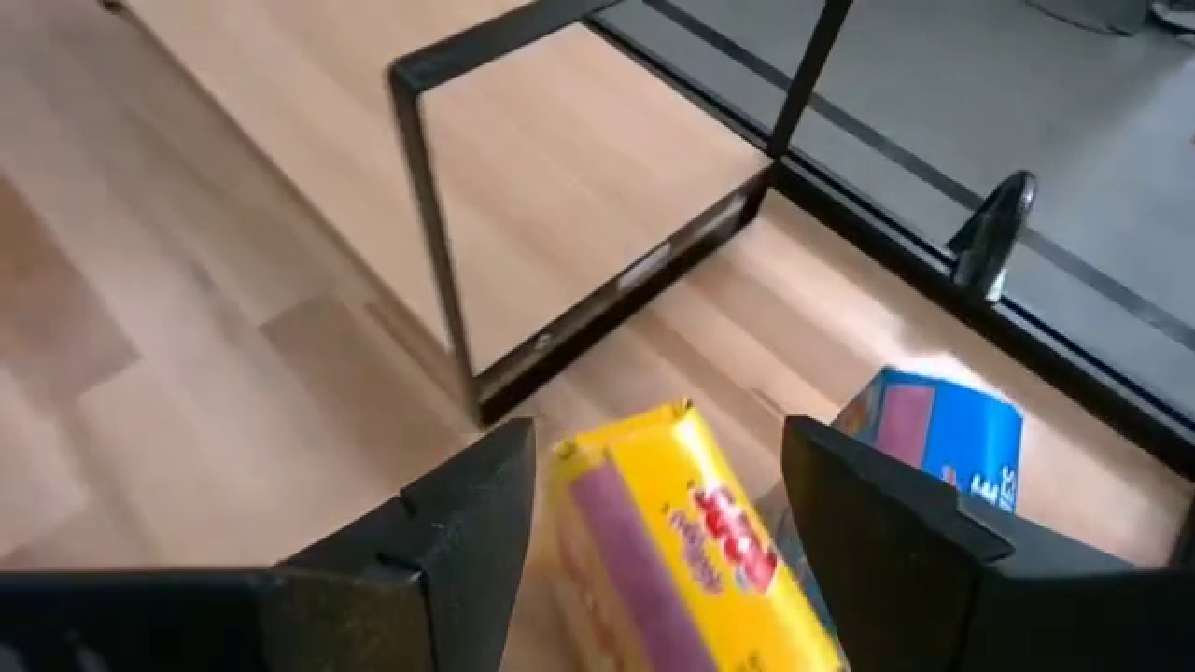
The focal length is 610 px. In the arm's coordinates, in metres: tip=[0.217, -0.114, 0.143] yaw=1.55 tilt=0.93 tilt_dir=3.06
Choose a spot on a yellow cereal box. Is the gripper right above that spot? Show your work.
Yellow cereal box: at (682, 598)
Where the gripper would land: (649, 482)
Offset right in the picture ≈ 0.005 m
Offset up in the picture ≈ -0.023 m
Picture right, in the arm's axes = (cos(yaw), sin(yaw)) = (cos(1.55), sin(1.55)) = (0.021, 1.000)
Picture up, in the arm's axes = (-sin(yaw), cos(yaw)) = (-1.000, 0.021)
Move = offset right × picture right + offset up × picture up = 0.005 × (0.021, 1.000) + (-0.023) × (-1.000, 0.021) = (0.023, 0.005) m
New position = tip + move = (0.217, -0.114) + (0.023, 0.005) = (0.240, -0.109) m
Distance to move = √(0.023² + 0.005²) = 0.024 m
Lined up (within 0.02 m)? 0.024 ≥ 0.02, so no
